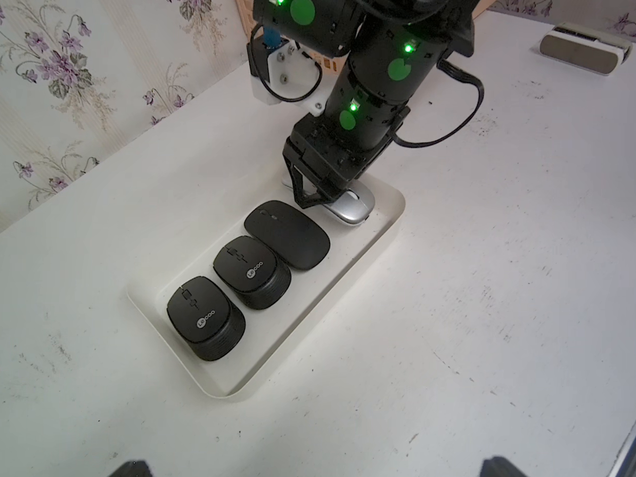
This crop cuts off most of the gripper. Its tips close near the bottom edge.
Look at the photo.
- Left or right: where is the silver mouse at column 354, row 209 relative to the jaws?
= right
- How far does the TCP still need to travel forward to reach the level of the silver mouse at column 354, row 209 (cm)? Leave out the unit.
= 29.3
